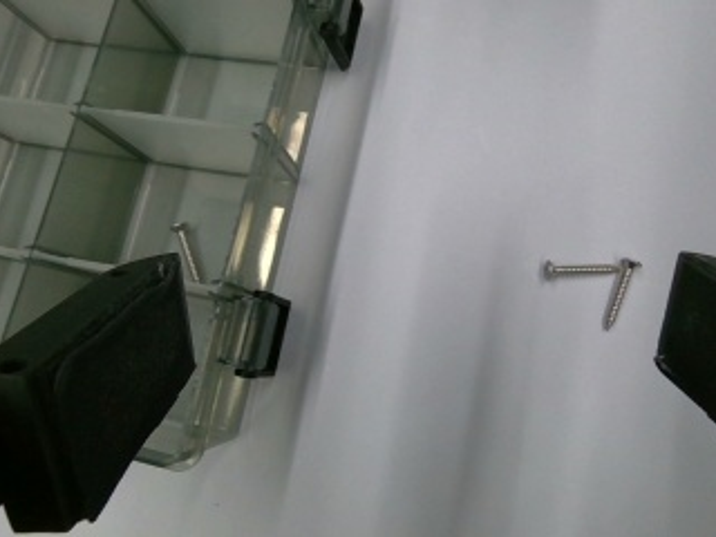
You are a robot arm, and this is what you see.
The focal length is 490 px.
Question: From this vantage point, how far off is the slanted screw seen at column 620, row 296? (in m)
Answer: 0.157m.

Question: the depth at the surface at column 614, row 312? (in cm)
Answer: 15.7cm.

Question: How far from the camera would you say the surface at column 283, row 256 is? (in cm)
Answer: 18.3cm.

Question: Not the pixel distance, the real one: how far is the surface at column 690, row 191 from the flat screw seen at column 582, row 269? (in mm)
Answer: 48mm.

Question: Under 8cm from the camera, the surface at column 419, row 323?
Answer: No.

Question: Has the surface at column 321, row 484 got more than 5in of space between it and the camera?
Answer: Yes.

